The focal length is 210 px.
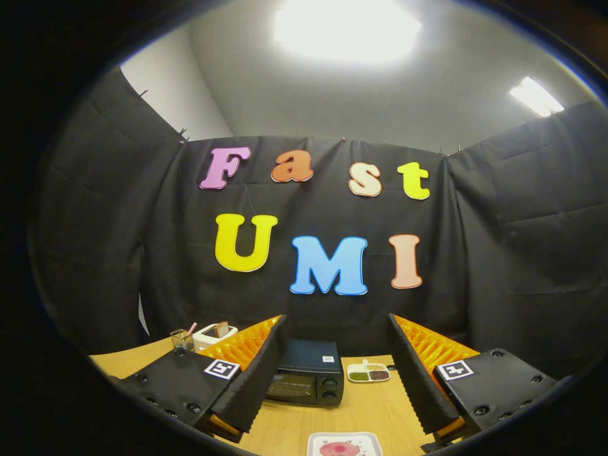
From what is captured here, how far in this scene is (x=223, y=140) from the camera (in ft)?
4.04

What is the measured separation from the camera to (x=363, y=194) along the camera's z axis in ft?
3.44

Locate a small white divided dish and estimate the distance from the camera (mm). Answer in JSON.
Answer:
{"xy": [368, 372], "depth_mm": 560}

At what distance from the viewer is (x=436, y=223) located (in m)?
0.96

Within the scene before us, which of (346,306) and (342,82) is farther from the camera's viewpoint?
(342,82)

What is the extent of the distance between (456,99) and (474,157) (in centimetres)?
140.5

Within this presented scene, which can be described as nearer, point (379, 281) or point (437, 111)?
point (379, 281)

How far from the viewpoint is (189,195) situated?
108.8 centimetres

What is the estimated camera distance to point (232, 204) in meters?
1.05

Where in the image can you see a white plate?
(344, 445)

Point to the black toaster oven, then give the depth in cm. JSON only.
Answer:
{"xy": [308, 374], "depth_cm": 36.4}

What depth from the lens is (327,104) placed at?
191.0 centimetres

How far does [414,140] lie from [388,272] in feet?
6.59

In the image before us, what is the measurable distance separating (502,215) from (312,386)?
41.72 inches

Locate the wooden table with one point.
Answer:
[287,425]

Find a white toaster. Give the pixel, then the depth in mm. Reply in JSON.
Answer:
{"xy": [214, 334], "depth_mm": 645}

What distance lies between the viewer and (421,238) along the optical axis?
94.3cm

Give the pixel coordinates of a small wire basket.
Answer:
(178, 339)

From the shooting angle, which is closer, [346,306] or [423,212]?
[346,306]

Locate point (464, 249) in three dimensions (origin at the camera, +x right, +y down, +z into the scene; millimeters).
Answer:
(793, 117, 807)

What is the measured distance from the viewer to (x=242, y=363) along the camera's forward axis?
0.254 ft

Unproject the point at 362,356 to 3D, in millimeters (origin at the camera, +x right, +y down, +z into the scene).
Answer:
(242, 695, 767)

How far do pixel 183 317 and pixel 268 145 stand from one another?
122.1 cm
